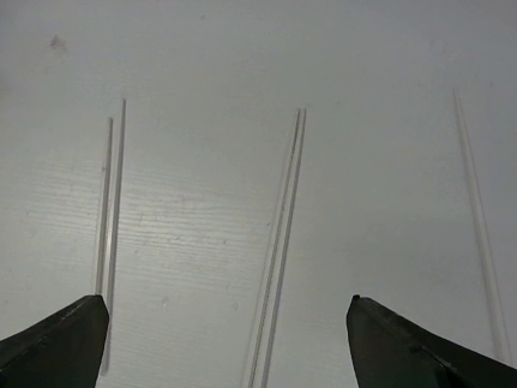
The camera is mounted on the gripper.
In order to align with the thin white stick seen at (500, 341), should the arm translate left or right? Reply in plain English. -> Measured against the claw, the thin white stick seen at (500, 341) lies right.
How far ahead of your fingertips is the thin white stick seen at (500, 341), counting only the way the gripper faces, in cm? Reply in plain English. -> Projected onto the approach axis, the distance from the fingertips to the thin white stick seen at (500, 341) comes to 7.6cm.
